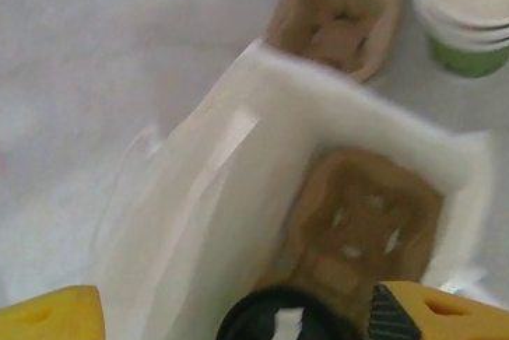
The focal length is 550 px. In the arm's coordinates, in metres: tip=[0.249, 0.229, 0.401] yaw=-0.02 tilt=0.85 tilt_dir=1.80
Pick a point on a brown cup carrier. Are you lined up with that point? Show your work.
Brown cup carrier: at (361, 224)
Where the gripper would land if it went straight down: (369, 308)
Gap right in the picture ≈ 0.000 m
Gap up in the picture ≈ 0.067 m
Picture right, in the arm's axes = (cos(yaw), sin(yaw)) = (cos(-0.02), sin(-0.02)) = (1.000, -0.020)
Picture up, in the arm's axes = (-sin(yaw), cos(yaw)) = (0.020, 1.000)
Move = gap right × picture right + gap up × picture up = 0.000 × (1.000, -0.020) + 0.067 × (0.020, 1.000) = (0.001, 0.067) m
Target = tip + move = (0.249, 0.229) + (0.001, 0.067) = (0.250, 0.296) m
Distance to move = √(0.001² + 0.067²) = 0.067 m
Lined up (within 0.02 m)? 0.067 ≥ 0.02, so no
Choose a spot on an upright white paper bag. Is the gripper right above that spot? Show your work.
Upright white paper bag: at (193, 217)
Where the gripper would land if it went straight down: (369, 308)
Gap right in the picture ≈ -0.074 m
Gap up in the picture ≈ 0.047 m
Picture right, in the arm's axes = (cos(yaw), sin(yaw)) = (cos(-0.02), sin(-0.02)) = (1.000, -0.020)
Picture up, in the arm's axes = (-sin(yaw), cos(yaw)) = (0.020, 1.000)
Move = gap right × picture right + gap up × picture up = -0.074 × (1.000, -0.020) + 0.047 × (0.020, 1.000) = (-0.073, 0.048) m
Target = tip + move = (0.249, 0.229) + (-0.073, 0.048) = (0.176, 0.277) m
Distance to move = √((-0.073)² + 0.048²) = 0.087 m
Lined up (within 0.02 m)? 0.087 ≥ 0.02, so no
